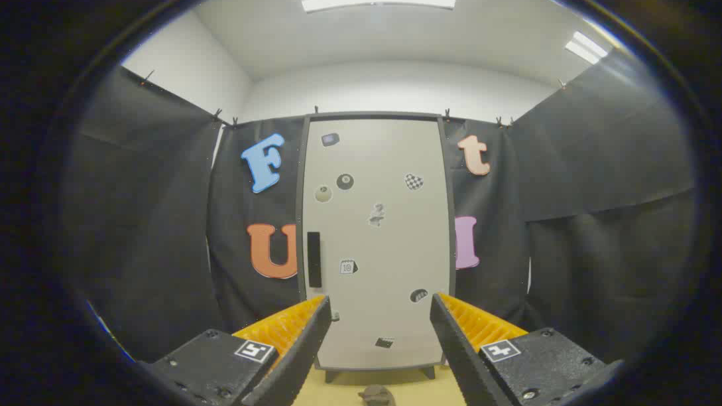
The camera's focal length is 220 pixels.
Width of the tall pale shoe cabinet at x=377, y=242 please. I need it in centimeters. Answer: 34.8 centimeters
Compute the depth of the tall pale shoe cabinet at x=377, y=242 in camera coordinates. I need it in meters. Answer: 0.490 meters
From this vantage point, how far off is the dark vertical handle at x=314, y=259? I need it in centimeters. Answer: 46.8 centimeters
